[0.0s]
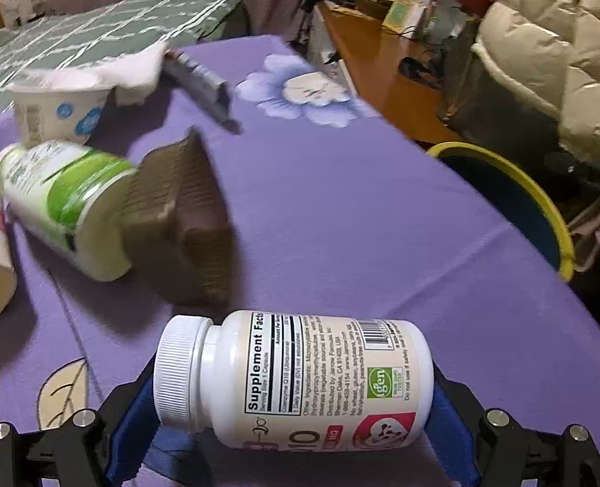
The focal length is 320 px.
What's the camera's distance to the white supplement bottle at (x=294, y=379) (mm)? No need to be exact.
81 millimeters.
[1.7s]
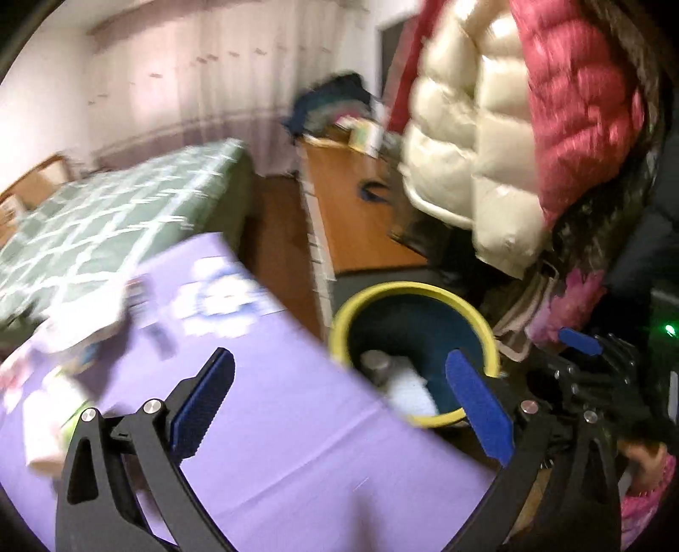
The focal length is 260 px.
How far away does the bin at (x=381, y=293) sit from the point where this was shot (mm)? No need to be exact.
399 millimeters.
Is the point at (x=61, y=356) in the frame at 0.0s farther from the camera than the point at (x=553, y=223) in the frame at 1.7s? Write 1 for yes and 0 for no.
0
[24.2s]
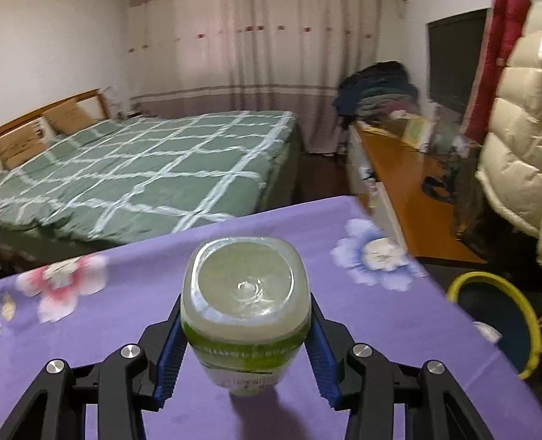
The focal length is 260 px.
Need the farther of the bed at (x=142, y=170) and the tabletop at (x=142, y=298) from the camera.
The bed.
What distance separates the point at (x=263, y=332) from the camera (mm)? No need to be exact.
81 millimeters.
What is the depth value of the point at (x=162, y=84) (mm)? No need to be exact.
2664 millimeters.
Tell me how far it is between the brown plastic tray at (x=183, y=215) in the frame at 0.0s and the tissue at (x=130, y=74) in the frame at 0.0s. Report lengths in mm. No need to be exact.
199 millimeters.
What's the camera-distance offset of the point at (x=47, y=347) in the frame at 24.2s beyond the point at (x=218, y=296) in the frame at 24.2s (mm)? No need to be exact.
107 millimeters.
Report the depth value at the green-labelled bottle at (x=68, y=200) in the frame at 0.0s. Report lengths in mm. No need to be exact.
110 millimeters.
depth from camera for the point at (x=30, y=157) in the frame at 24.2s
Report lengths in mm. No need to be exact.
1298 millimeters.
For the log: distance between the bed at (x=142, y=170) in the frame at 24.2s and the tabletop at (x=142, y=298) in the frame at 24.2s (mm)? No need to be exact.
979 millimeters.
